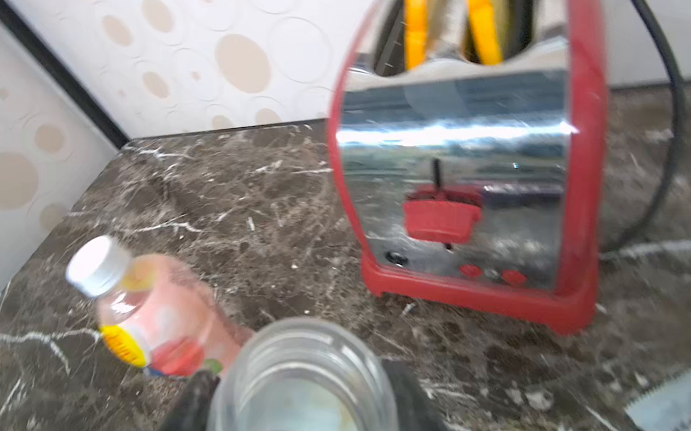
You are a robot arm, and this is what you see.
The distance between the camera and the white screw cap located at column 98, row 265 comes out to 20.2 centimeters.
The distance between the camera and the dark brown marble tabletop located at column 230, row 212 comes out to 52.0 centimeters.
The distance between the camera and the pink drink bottle located at column 162, row 326 comes out to 22.7 centimeters.
The distance between the camera and the surface at column 563, row 294 comes out to 28.4 centimeters.
The distance between the camera and the surface at column 212, row 121 comes out to 71.2 centimeters.
The distance between the camera and the surface at column 171, row 338 comes out to 23.2 centimeters.
